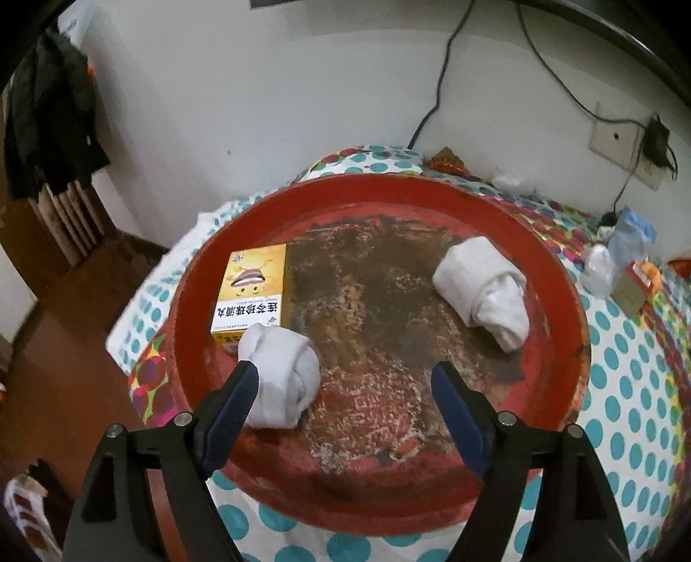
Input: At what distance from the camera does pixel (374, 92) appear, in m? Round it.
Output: 0.34m
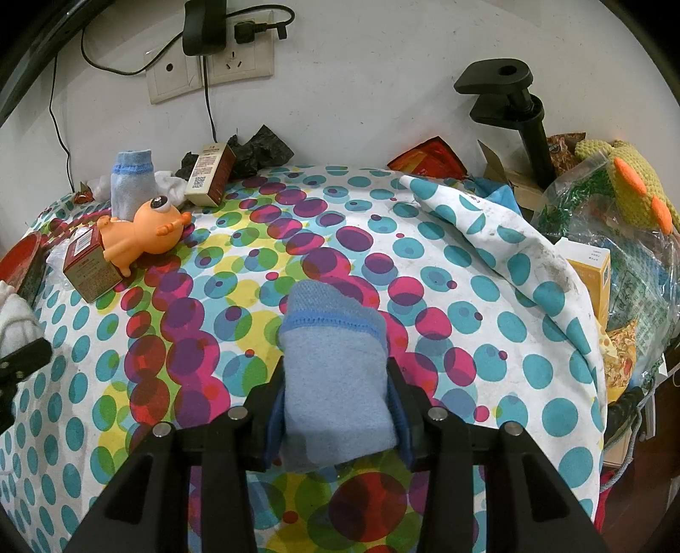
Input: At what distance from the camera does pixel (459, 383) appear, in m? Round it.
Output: 0.12m
